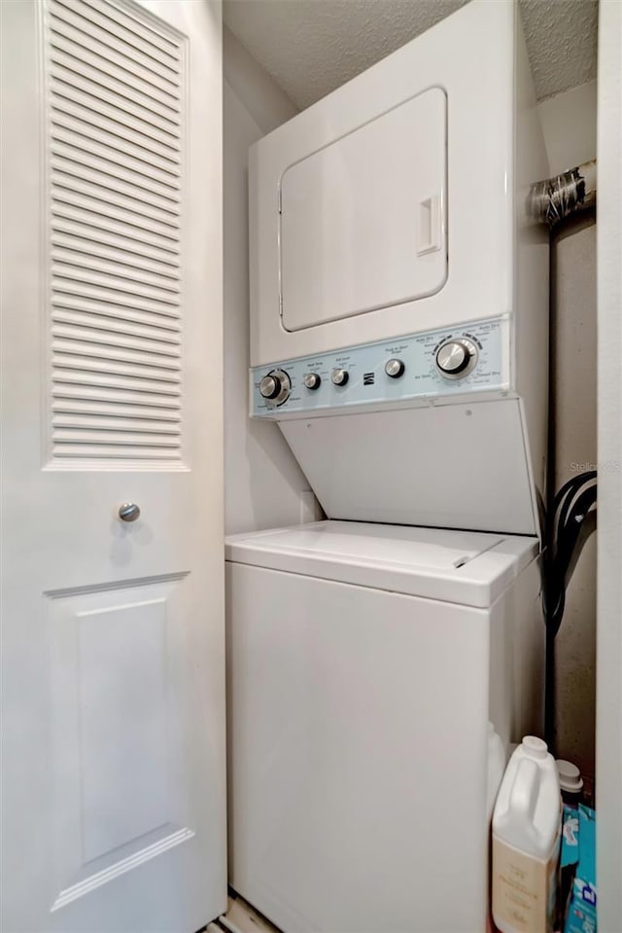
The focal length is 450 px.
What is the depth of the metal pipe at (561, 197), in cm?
147.9
